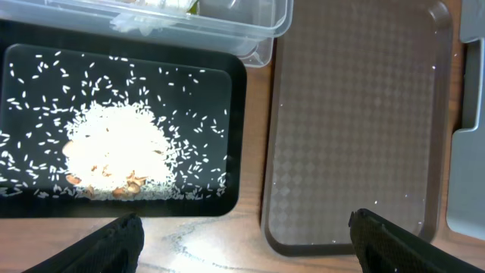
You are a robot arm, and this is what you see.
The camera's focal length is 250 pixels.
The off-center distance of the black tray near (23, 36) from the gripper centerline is 230 millimeters to the left.
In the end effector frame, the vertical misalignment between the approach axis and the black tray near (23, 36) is 54 millimeters up.
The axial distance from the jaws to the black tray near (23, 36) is 202 millimeters.
